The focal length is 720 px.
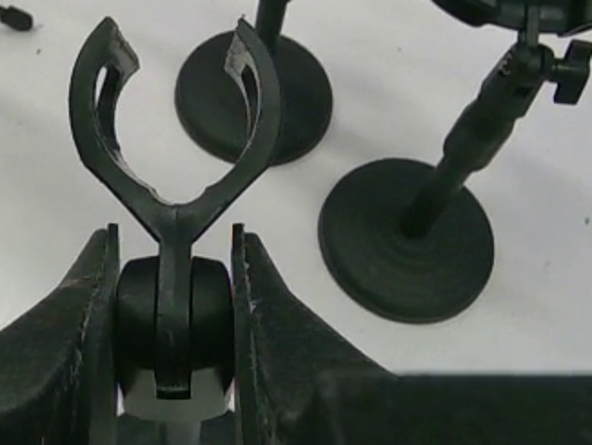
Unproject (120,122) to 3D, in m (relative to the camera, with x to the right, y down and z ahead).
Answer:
(-0.119, -0.068, 0.473)

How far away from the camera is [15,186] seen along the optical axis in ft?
1.44

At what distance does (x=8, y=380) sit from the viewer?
76 millimetres

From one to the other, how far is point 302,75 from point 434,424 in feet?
1.56

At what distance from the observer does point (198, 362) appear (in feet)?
0.38

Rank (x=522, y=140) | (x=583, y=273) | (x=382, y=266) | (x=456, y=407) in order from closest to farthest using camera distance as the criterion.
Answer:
(x=456, y=407)
(x=382, y=266)
(x=583, y=273)
(x=522, y=140)

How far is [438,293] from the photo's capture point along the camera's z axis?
0.45 m

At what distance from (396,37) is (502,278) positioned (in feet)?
0.66

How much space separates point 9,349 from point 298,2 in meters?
0.50

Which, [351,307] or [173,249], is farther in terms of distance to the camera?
[351,307]

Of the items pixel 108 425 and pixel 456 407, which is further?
pixel 108 425

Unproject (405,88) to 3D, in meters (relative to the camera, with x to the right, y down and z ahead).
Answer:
(0.080, -0.099, 0.529)

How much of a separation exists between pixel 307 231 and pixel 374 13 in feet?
0.66

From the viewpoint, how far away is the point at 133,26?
1.680ft

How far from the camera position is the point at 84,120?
13.0 cm

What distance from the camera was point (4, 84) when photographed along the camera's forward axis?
18.49 inches

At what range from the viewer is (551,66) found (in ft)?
1.01

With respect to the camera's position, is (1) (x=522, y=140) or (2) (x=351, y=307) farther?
(1) (x=522, y=140)

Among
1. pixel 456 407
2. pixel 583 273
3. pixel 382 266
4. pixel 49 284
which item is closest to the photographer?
pixel 456 407

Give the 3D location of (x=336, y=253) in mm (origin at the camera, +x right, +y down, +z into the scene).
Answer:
(24, 18, 447)

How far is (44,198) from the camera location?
0.44 m

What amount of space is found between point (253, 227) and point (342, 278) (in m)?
0.06
